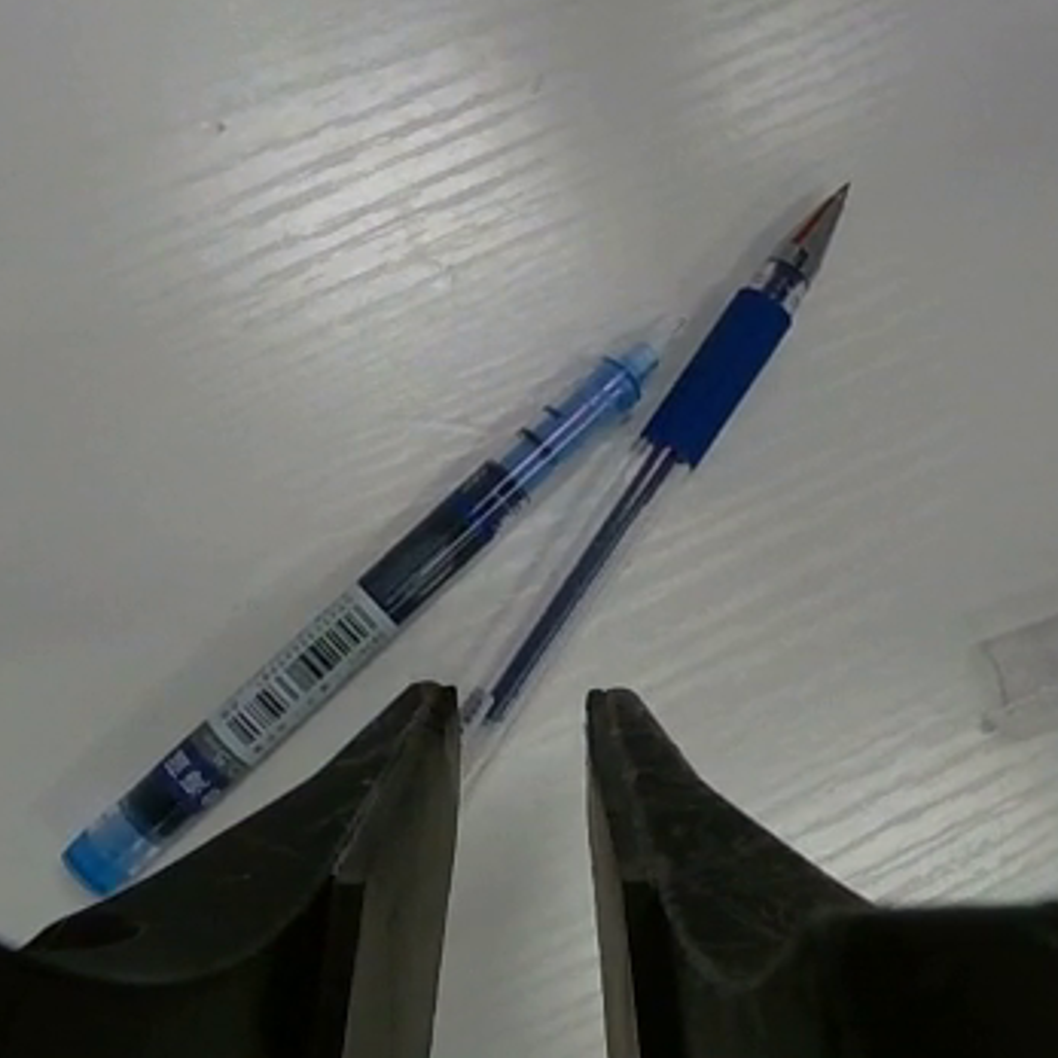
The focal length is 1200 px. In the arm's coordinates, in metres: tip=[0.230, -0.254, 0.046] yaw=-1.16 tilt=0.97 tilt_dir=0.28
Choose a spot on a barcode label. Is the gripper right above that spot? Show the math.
Barcode label: at (349, 629)
Going straight down, the gripper lands at: (484, 699)
Error right in the image ~ -0.021 m
Error up in the image ~ 0.010 m
Image right, in the arm's axes = (cos(yaw), sin(yaw)) = (cos(-1.16), sin(-1.16)) = (0.399, -0.917)
Image up, in the arm's axes = (-sin(yaw), cos(yaw)) = (0.917, 0.399)
Move = error right * image right + error up * image up = -0.021 * (0.399, -0.917) + 0.010 * (0.917, 0.399) = (0.001, 0.023) m
Target = tip + move = (0.230, -0.254) + (0.001, 0.023) = (0.231, -0.231) m
Length of the move = sqrt(0.001**2 + 0.023**2) = 0.023 m
Lined up (within 0.02 m)? 0.023 >= 0.02, so no
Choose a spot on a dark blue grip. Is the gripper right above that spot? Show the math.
Dark blue grip: at (754, 324)
Going straight down, the gripper lands at: (484, 699)
Error right in the image ~ 0.042 m
Error up in the image ~ 0.058 m
Image right, in the arm's axes = (cos(yaw), sin(yaw)) = (cos(-1.16), sin(-1.16)) = (0.399, -0.917)
Image up, in the arm's axes = (-sin(yaw), cos(yaw)) = (0.917, 0.399)
Move = error right * image right + error up * image up = 0.042 * (0.399, -0.917) + 0.058 * (0.917, 0.399) = (0.070, -0.015) m
Target = tip + move = (0.230, -0.254) + (0.070, -0.015) = (0.300, -0.269) m
Length of the move = sqrt(0.070**2 + (-0.015)**2) = 0.072 m
Lined up (within 0.02 m)? 0.072 >= 0.02, so no
